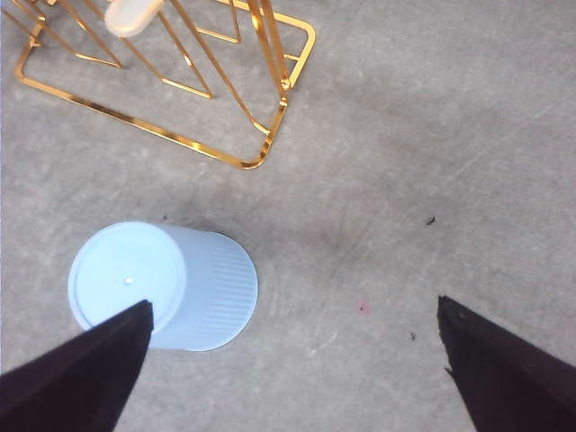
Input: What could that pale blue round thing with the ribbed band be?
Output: It looks like an upside-down plastic cup or small tub.
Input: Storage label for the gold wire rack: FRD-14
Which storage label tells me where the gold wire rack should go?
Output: The gold wire rack should go to FRD-14.
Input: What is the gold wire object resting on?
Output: It is resting on a mottled grey surface.
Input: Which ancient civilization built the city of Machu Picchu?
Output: The Inca built Machu Picchu.
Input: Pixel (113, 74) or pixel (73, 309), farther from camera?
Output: Pixel (113, 74).
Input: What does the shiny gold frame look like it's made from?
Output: It looks like it's made of metal wire with a gold finish.
